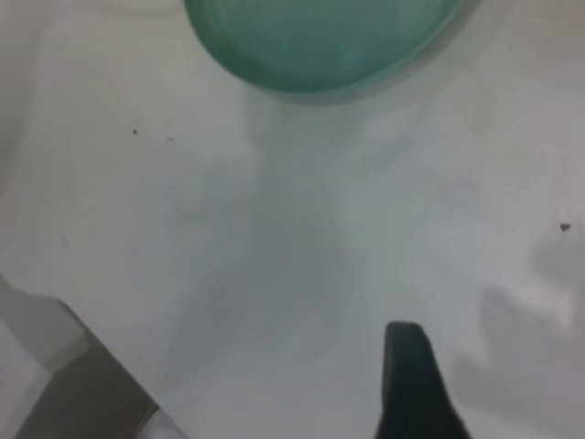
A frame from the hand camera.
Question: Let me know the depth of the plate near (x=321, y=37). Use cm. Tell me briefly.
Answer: The estimated depth of the plate near (x=321, y=37) from the camera is 35.0 cm.

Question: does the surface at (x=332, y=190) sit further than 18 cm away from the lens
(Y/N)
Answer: Y

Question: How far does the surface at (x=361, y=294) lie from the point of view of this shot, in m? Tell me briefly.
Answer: The camera sees the surface at (x=361, y=294) at a depth of 0.324 m.

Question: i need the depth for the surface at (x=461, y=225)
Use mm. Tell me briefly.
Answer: The depth of the surface at (x=461, y=225) is 307 mm.

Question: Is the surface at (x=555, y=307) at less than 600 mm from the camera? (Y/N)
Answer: Y

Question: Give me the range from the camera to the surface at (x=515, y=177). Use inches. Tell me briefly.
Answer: The camera sees the surface at (x=515, y=177) at a depth of 11.8 in.

